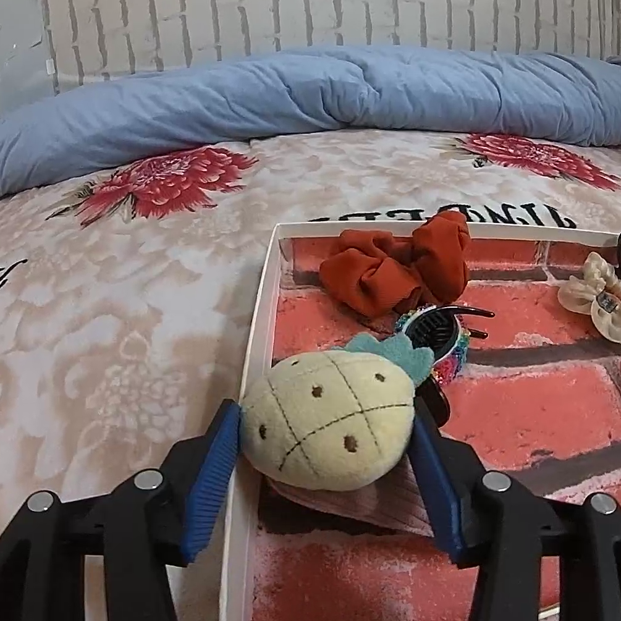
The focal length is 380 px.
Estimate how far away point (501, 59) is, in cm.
64.1
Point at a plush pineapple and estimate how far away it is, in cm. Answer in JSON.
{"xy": [329, 421], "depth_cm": 10.4}
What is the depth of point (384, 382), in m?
0.113
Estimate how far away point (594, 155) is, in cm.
57.3
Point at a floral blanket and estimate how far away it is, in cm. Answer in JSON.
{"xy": [44, 337], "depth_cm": 22.3}
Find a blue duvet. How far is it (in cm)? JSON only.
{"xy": [569, 100], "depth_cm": 56.6}
